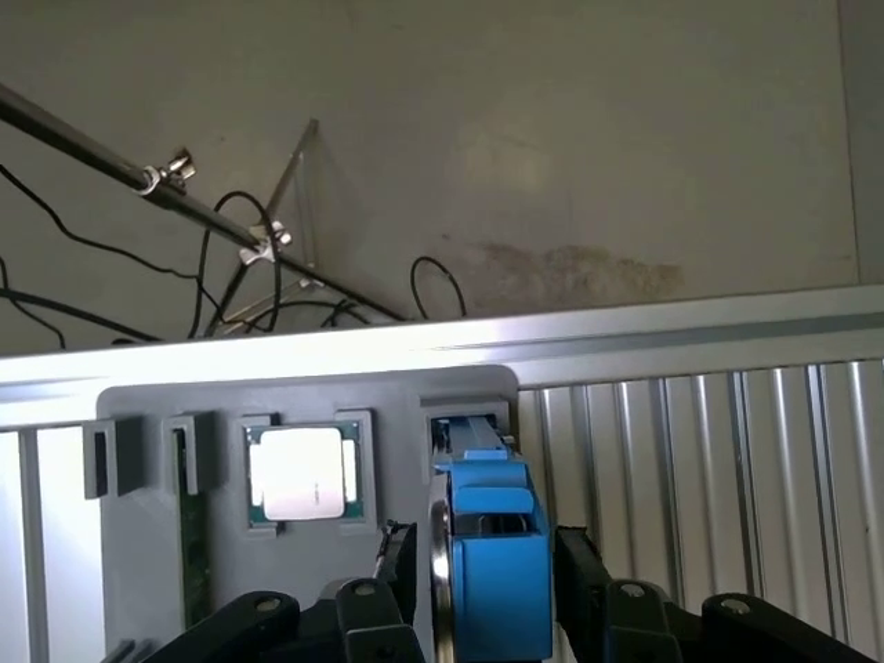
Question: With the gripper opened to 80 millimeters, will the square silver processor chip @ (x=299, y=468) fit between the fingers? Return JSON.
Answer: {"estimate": true}

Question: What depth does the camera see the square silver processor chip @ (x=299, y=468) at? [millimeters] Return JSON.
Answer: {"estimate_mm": 253}

